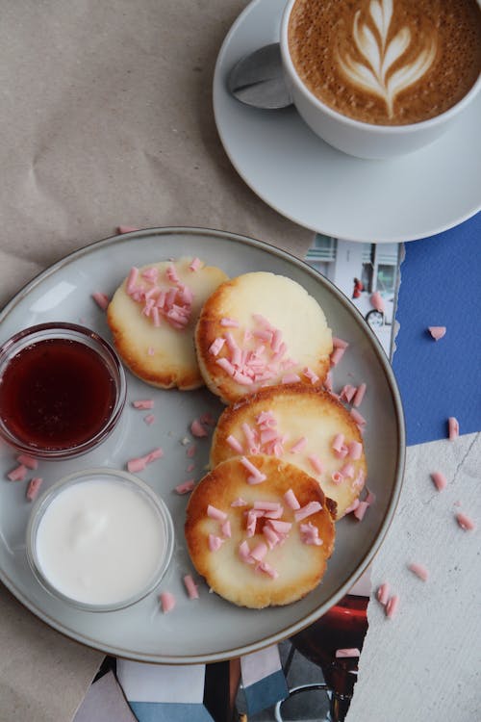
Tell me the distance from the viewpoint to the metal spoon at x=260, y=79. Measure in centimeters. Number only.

63.9

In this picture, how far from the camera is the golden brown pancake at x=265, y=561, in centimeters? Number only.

59.4

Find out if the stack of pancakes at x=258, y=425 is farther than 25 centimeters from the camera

Yes

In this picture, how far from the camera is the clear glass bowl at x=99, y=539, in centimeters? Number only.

59.4

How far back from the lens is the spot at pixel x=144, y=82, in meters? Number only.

0.682

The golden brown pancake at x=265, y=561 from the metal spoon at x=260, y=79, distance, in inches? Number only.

9.5

